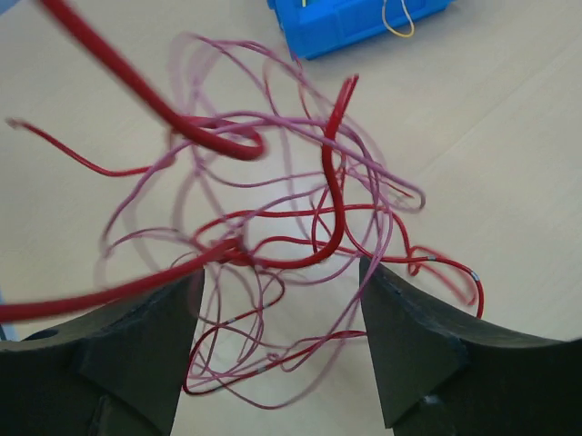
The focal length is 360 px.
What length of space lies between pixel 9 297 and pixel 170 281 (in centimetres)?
27.3

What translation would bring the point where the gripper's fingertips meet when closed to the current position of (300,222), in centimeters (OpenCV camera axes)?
(1.1, -1.7, 11.3)

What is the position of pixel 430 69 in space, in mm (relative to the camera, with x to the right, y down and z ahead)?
(109, -120, 282)

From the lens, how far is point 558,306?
20.8 cm

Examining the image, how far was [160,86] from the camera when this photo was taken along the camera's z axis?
1.120ft

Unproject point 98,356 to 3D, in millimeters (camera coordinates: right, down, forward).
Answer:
(-38, 26, 69)

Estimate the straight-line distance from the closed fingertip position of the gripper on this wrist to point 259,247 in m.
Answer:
0.115

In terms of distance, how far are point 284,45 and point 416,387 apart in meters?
0.314

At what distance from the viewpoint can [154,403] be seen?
3.76 inches

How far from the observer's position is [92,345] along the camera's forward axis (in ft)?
0.221

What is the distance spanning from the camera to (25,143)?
1.174ft

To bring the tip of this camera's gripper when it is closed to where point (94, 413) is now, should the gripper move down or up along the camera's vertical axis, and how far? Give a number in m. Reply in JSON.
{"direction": "down", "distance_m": 0.018}

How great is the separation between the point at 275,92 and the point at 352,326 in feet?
0.661

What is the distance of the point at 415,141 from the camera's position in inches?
10.40

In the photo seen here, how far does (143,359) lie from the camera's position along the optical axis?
0.089m

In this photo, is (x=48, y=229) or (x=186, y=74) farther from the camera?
(x=186, y=74)

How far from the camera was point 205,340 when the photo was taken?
9.79 inches

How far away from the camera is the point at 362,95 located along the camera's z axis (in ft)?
0.943

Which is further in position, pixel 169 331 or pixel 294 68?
pixel 294 68

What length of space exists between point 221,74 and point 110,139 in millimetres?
120

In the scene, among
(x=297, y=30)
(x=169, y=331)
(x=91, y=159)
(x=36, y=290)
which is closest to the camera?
(x=169, y=331)

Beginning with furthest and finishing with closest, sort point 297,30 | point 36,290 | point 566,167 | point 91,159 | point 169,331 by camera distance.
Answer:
1. point 91,159
2. point 36,290
3. point 297,30
4. point 566,167
5. point 169,331

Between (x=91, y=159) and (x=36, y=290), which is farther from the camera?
(x=91, y=159)

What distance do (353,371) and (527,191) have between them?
6.43 inches

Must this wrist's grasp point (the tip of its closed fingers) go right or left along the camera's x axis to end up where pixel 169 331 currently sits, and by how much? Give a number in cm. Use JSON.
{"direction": "left", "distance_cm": 3.2}

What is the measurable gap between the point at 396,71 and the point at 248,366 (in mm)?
250

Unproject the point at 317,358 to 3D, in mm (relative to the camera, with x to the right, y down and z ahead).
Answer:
(16, 88, 229)
